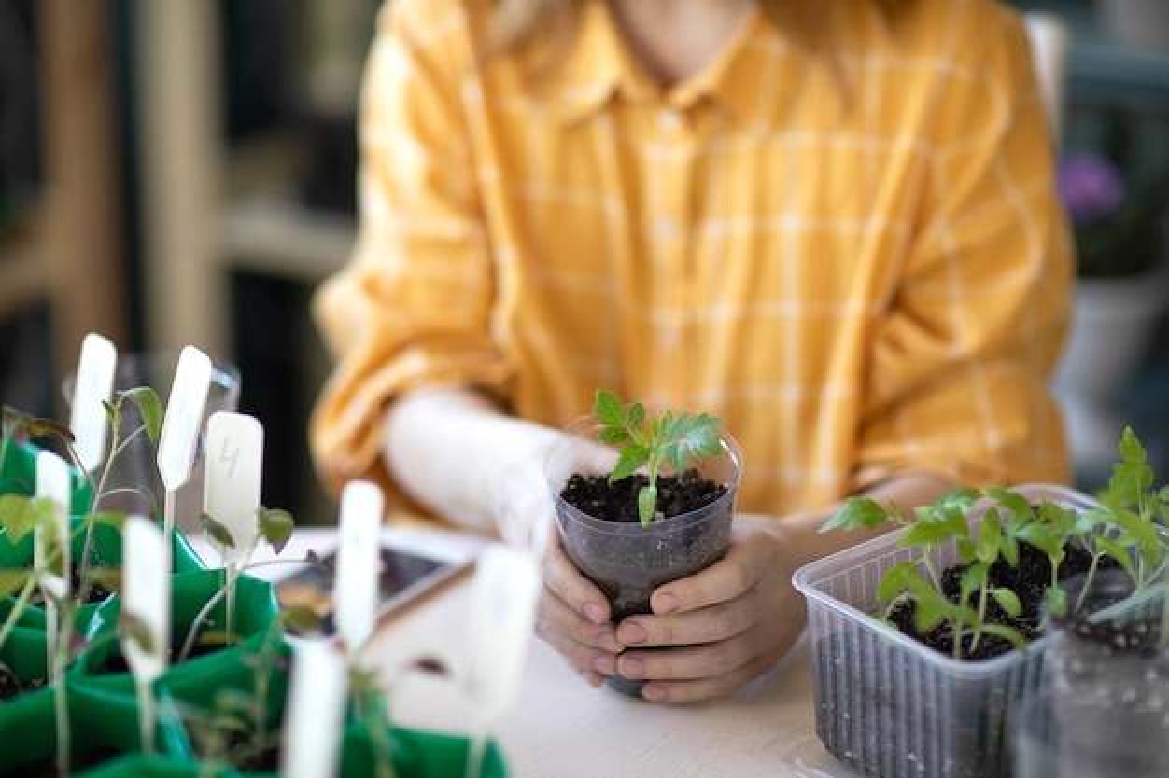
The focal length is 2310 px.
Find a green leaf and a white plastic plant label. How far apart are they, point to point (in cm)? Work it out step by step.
Green leaf: at (858, 515), depth ≈ 90.1 cm
White plastic plant label: at (357, 562), depth ≈ 83.3 cm
Gap in the image plane ≈ 18.9 cm
Depth gap = 90.1 − 83.3 = 6.8 cm
Total distance = √(gap in the image plane² + depth gap²) = √(18.9² + 6.8²) = 20.1 cm
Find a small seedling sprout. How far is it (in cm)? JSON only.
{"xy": [652, 443], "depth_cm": 93.6}
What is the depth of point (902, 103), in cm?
130.5
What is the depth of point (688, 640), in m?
0.983
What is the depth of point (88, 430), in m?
0.945
